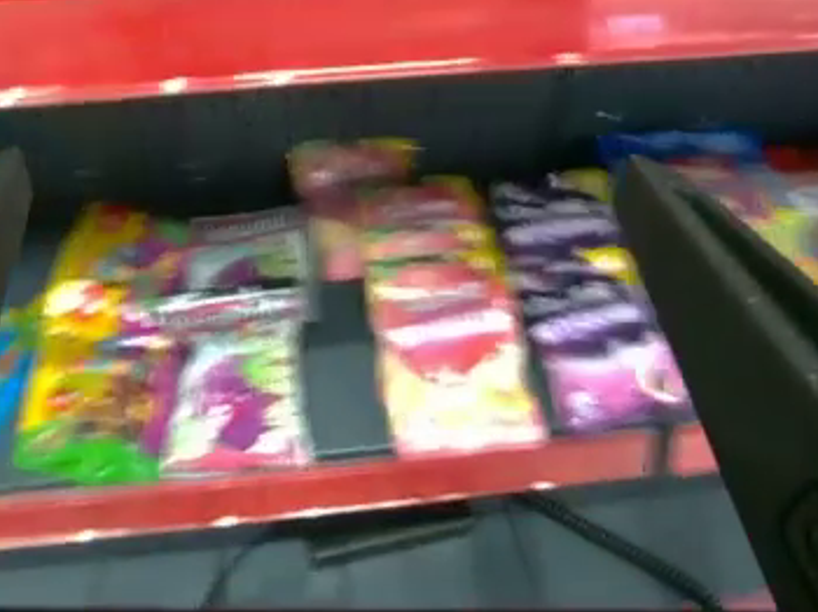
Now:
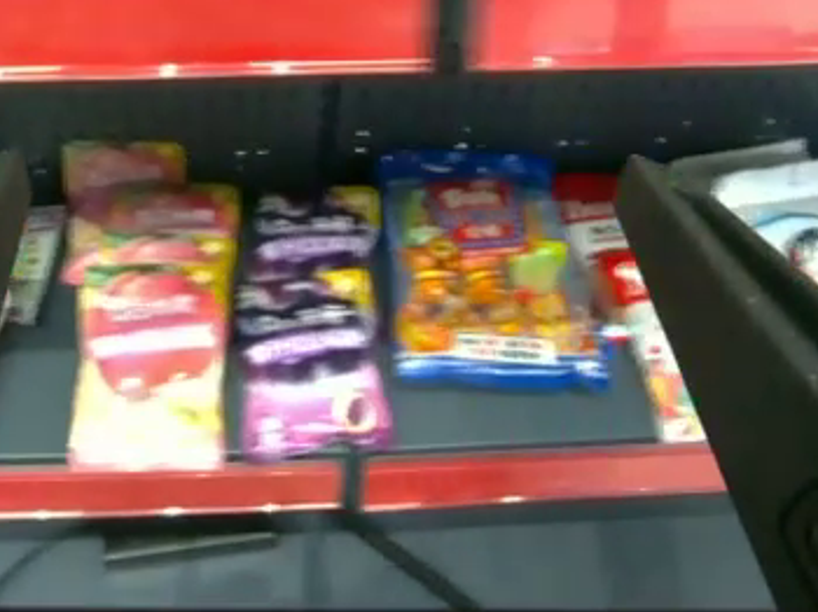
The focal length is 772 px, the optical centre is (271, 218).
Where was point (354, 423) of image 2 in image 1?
[661, 392]
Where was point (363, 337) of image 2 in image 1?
[638, 311]
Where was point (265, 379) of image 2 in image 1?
[563, 357]
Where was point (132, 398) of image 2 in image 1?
[445, 384]
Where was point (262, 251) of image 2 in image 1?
[510, 235]
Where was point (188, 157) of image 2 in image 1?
[422, 151]
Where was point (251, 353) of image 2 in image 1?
[540, 333]
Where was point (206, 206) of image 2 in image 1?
[445, 197]
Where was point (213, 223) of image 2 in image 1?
[457, 212]
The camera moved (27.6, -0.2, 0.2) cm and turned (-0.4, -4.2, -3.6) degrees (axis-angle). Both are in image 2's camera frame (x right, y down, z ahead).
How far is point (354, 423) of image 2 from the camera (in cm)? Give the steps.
Same point in image 1: (661, 392)
Lens distortion: small
Without the rotation = (661, 392) rotated by (0.4, 4.2, 3.6) degrees = (722, 420)
Shift in x = 722 − 354 = 368 px
Pixels from centre = 722 − 271 = 451 px
Depth = (focal length × move right − pixels from centre × move ahead) / shift = (772 × 27.6 − 451 × 0.2) / 368 = (21307.2 − 90.2) / 368 = 21217 / 368 = 57.7 cm
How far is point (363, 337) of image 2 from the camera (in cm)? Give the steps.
Same point in image 1: (638, 311)
Lens distortion: small
Without the rotation = (638, 311) rotated by (0.4, 4.2, 3.6) degrees = (703, 335)
Shift in x = 703 − 363 = 340 px
Pixels from centre = 703 − 271 = 432 px
Depth = (focal length × move right − pixels from centre × move ahead) / shift = (772 × 27.6 − 432 × 0.2) / 340 = (21307.2 − 86.4) / 340 = 21220.8 / 340 = 62.4 cm
